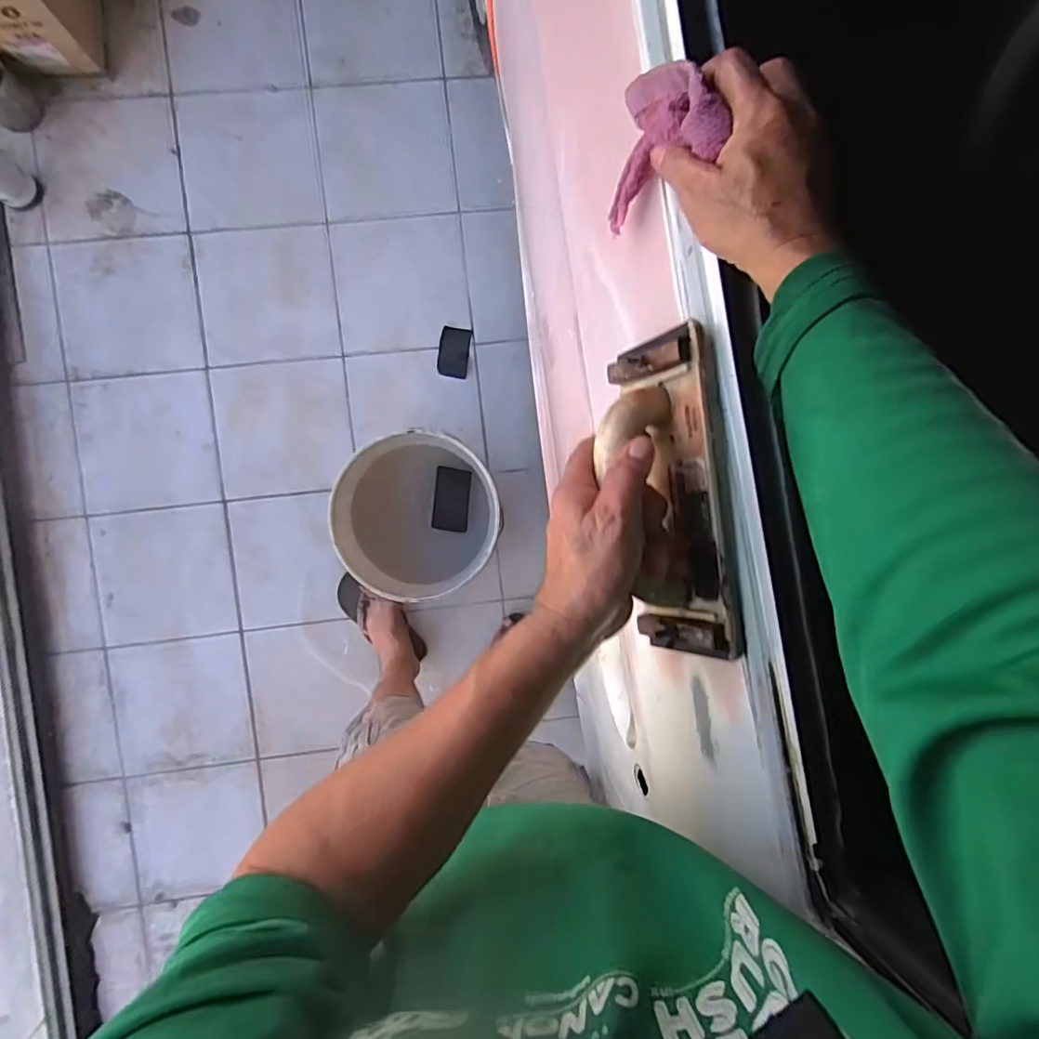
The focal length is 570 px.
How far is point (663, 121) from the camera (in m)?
0.362
